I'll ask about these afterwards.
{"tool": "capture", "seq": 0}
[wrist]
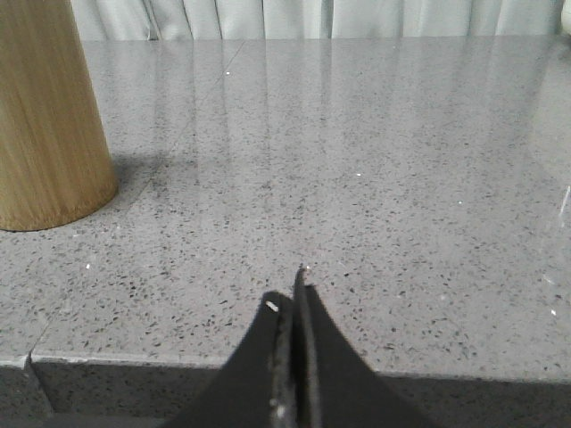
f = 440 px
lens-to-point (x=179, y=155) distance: 13.8 inches
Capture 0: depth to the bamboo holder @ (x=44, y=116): 9.2 inches
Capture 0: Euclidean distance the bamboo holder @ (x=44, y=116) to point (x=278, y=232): 5.5 inches
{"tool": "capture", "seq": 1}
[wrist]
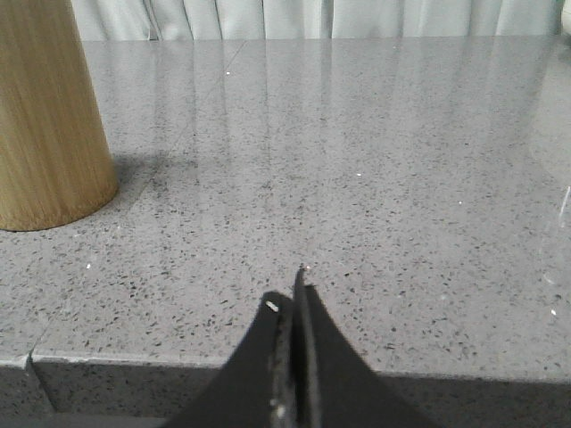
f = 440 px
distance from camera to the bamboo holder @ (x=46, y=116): 9.3 inches
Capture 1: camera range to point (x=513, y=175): 12.0 inches
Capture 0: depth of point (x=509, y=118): 15.7 inches
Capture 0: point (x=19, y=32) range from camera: 8.4 inches
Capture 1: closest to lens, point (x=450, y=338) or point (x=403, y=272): point (x=450, y=338)
